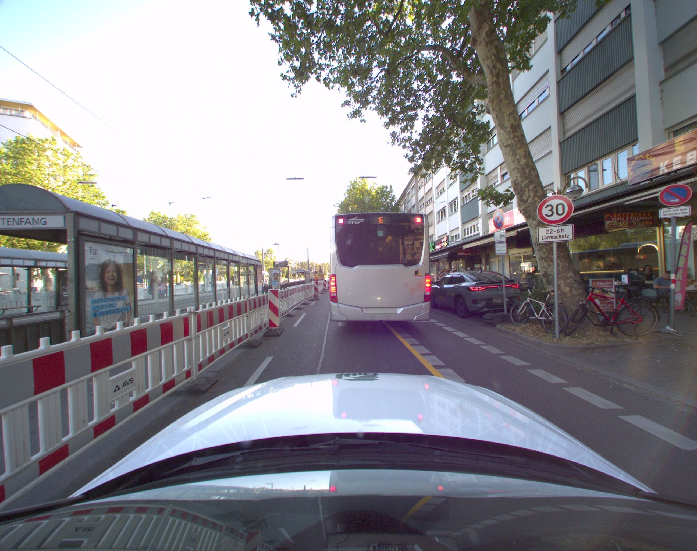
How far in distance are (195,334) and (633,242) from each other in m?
21.0

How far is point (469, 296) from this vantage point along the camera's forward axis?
8540 millimetres

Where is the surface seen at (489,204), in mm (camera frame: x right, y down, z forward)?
(3791, -1895, 7255)

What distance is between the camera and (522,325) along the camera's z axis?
6.60 metres

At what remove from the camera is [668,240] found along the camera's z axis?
8433 millimetres

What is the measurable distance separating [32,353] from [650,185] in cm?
1358

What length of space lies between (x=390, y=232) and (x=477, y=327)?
150 inches

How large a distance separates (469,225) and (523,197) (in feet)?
55.0

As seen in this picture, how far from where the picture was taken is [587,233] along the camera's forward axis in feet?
35.8

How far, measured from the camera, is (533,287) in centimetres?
645

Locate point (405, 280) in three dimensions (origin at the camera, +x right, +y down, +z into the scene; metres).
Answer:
(1.28, 0.16, 6.37)

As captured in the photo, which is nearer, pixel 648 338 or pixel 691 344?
pixel 691 344

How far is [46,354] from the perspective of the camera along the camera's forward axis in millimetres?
4053

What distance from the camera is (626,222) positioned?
27.8 feet

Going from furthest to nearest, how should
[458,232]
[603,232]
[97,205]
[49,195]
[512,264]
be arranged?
[458,232] > [512,264] > [603,232] > [97,205] > [49,195]

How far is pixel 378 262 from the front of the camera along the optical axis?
21.0ft

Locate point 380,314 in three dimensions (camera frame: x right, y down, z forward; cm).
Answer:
(67, 97, 637)

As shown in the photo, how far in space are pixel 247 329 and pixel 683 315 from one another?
11.2 m

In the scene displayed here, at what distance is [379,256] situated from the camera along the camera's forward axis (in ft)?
20.9

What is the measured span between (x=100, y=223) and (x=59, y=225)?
1.86 feet

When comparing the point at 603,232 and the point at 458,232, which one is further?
the point at 458,232

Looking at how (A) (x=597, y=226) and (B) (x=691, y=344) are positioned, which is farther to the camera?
(A) (x=597, y=226)

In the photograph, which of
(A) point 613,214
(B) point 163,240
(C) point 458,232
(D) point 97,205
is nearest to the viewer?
(D) point 97,205
